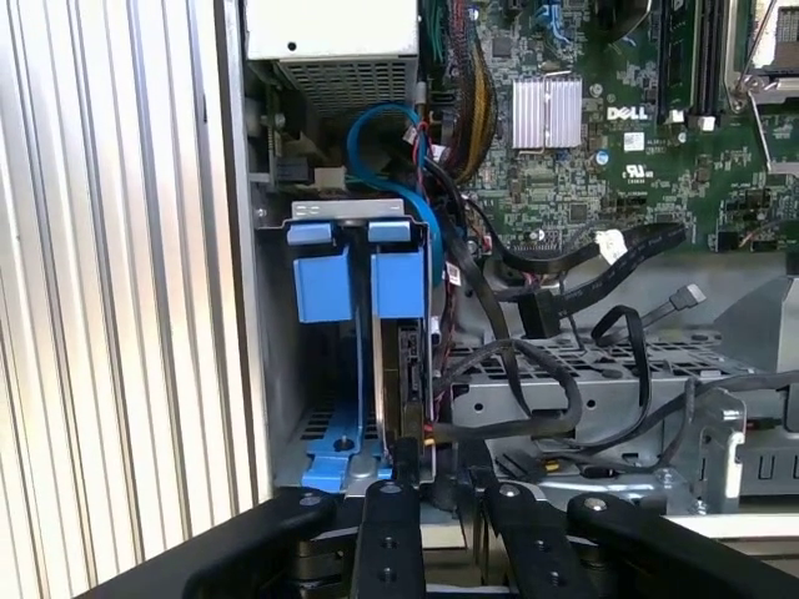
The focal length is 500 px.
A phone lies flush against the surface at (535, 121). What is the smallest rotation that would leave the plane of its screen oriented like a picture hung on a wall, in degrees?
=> 87°.
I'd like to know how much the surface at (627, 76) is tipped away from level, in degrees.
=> 2°.
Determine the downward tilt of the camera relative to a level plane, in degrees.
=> 82°.
